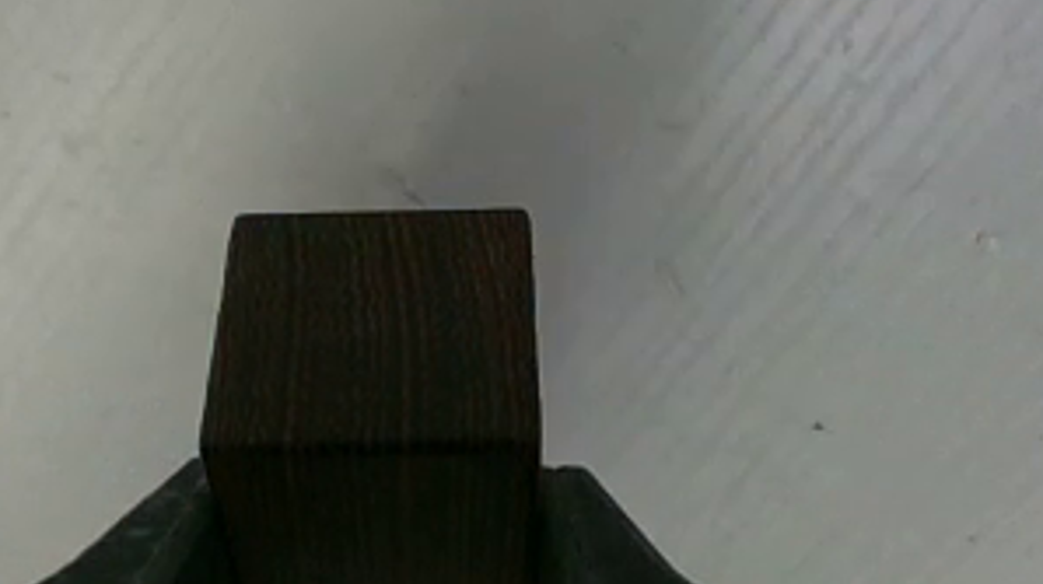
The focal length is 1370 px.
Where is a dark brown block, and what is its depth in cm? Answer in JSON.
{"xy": [369, 431], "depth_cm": 11.9}
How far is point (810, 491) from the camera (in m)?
0.20
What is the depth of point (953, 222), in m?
0.18
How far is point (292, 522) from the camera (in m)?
0.13
